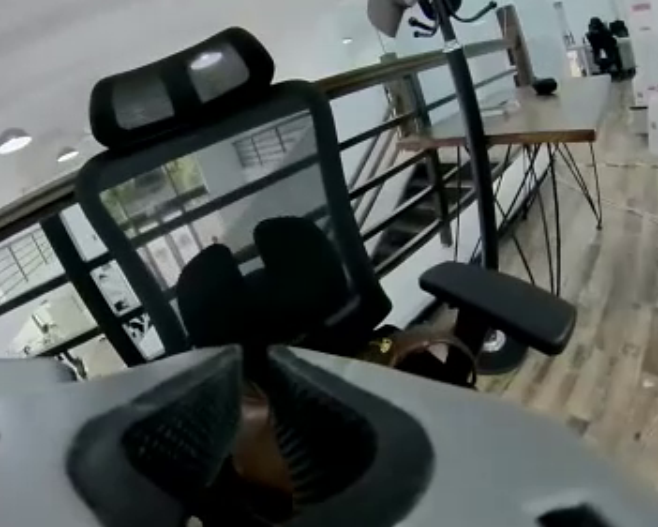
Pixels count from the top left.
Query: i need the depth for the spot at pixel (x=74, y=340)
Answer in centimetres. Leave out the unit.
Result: 58.0
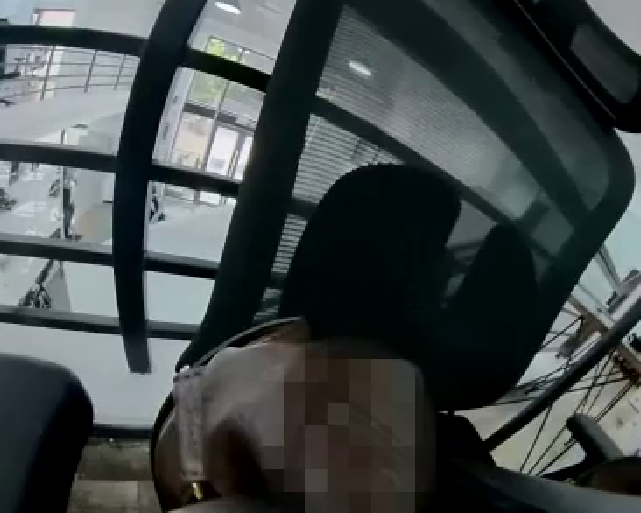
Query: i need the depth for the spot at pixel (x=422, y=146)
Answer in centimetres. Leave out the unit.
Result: 22.6
